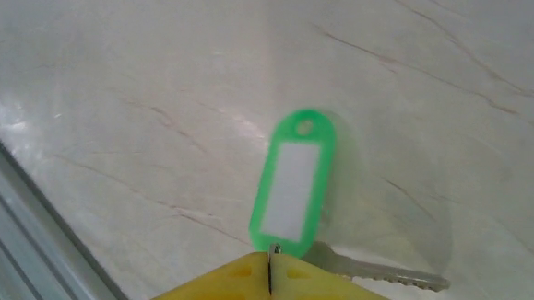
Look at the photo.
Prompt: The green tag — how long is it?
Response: I'd say 4.4 cm.

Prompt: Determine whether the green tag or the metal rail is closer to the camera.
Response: It looks like the green tag is nearer.

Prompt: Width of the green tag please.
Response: It's about 2.1 cm across.

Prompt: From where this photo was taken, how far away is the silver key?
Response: It's roughly 11.3 cm from the lens.

